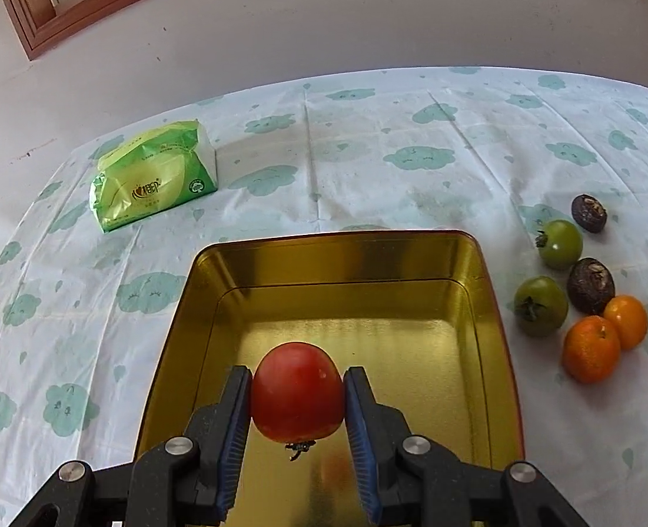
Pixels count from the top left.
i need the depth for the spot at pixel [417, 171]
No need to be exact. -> Somewhere near 33 cm.
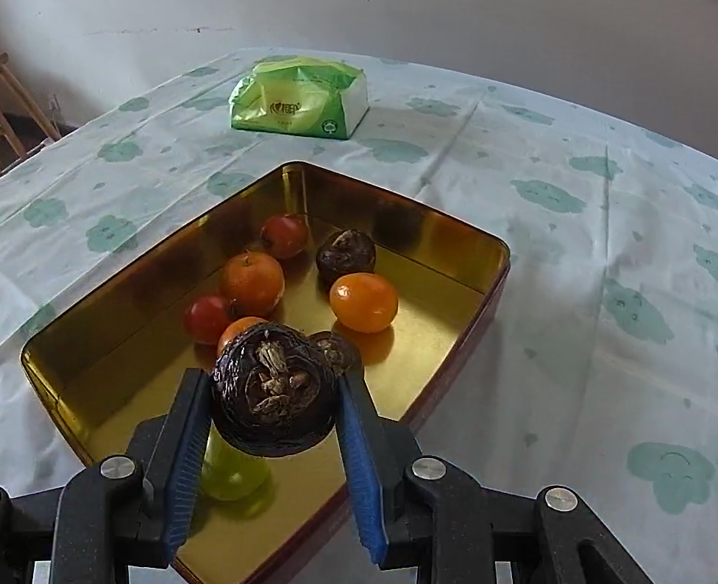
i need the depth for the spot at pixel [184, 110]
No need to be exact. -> Somewhere near 52 cm.
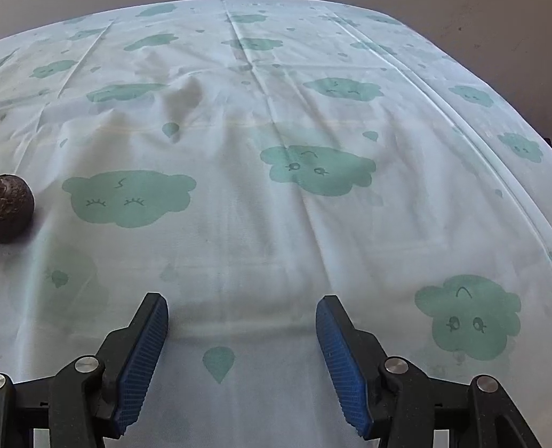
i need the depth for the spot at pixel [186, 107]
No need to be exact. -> Somewhere near 22 cm.
